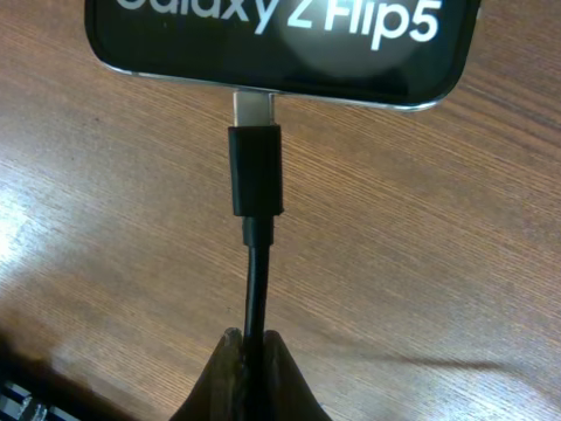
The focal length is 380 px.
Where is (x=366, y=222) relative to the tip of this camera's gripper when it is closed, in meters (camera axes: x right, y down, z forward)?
(0.068, -0.026, 0.188)

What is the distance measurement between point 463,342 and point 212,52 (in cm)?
28.0

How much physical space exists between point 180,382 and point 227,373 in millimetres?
260

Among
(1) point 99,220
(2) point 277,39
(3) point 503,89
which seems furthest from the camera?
(1) point 99,220

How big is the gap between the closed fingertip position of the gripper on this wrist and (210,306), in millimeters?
208

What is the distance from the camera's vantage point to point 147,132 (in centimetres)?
29.7

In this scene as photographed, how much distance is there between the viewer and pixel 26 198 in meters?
0.307

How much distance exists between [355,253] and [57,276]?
0.798 feet

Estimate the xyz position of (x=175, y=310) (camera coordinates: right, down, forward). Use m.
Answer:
(-0.083, 0.079, 0.296)

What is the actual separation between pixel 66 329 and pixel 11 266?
0.239 ft

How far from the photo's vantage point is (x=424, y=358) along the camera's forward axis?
0.916 ft

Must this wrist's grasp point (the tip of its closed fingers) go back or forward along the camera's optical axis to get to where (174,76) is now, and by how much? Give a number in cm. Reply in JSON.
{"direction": "back", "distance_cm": 2.3}

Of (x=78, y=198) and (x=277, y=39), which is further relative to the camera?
(x=78, y=198)

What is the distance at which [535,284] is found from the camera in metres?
0.273

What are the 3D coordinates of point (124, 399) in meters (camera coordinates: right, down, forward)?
(-0.127, 0.154, 0.300)

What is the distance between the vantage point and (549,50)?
0.272 m

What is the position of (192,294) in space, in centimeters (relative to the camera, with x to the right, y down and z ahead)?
(-7.0, 6.6, 29.4)

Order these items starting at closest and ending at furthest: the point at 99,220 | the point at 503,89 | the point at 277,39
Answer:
the point at 277,39, the point at 503,89, the point at 99,220

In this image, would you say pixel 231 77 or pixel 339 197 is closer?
pixel 231 77

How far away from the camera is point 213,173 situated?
0.292 meters

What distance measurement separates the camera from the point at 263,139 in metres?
0.078

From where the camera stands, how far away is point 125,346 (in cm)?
30.0

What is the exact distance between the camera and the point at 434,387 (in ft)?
0.915

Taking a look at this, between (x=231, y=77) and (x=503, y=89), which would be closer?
(x=231, y=77)

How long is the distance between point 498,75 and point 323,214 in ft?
0.514

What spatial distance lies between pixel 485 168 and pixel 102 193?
291 millimetres

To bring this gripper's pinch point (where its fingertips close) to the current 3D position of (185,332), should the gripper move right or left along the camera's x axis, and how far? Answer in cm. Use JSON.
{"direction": "left", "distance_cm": 6.9}
